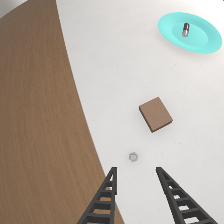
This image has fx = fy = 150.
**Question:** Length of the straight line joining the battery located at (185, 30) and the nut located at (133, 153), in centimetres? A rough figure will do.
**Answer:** About 44 cm

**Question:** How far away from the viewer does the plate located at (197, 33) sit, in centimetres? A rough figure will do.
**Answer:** About 43 cm

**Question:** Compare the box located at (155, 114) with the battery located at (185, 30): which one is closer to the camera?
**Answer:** The box

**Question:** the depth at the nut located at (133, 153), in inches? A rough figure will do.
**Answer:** About 12 in

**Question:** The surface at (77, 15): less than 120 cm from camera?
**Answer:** Yes

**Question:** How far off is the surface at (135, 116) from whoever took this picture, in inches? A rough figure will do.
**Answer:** About 14 in

